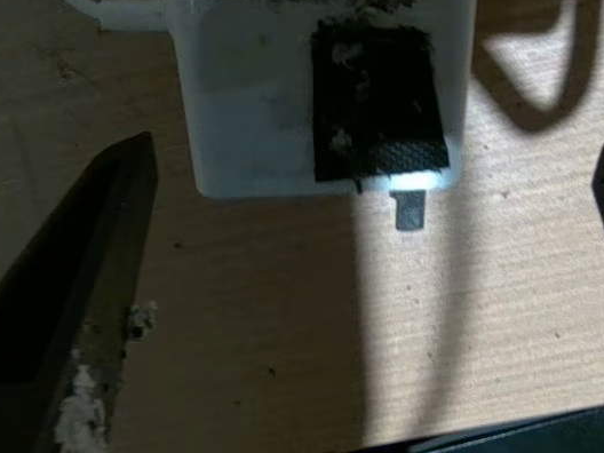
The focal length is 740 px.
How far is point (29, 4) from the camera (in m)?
0.165
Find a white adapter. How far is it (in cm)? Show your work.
Location: (320, 34)
Opposite edges: (180, 76), (469, 64)
Size in the image = √((469 - 180)² + (76 - 64)²) = 289 px
Real size ≈ 5.4 cm
Distance from the camera = focal length × real size / size in the image = 740 × 5.4 / 289 = 13.8 cm
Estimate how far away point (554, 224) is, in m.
0.204
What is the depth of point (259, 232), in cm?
20.1
